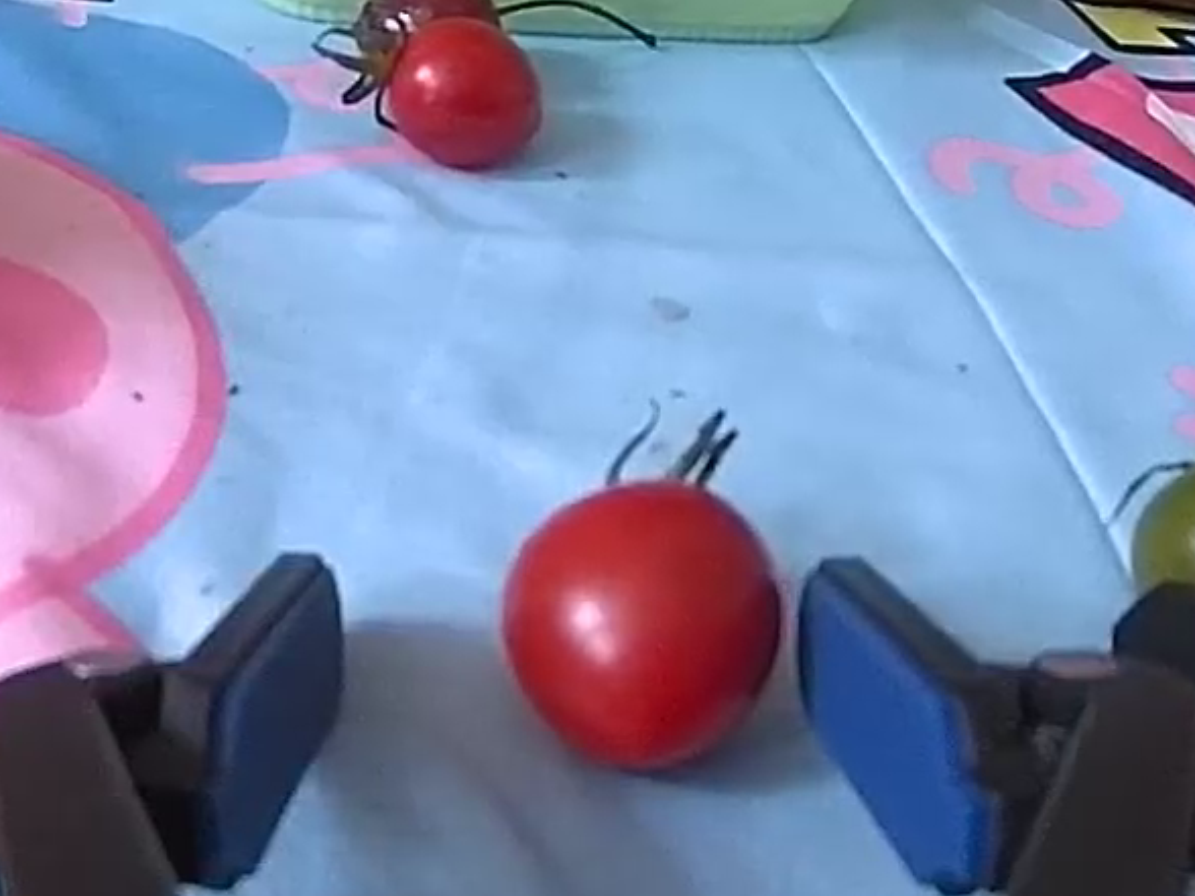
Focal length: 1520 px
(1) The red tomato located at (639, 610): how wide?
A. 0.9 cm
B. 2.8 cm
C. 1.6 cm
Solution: B. 2.8 cm
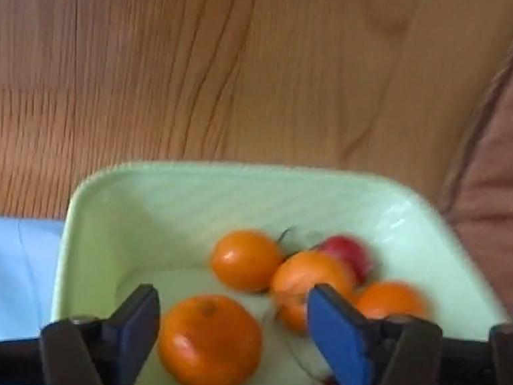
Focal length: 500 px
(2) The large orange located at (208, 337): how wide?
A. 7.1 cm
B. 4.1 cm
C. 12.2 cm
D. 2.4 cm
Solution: B. 4.1 cm
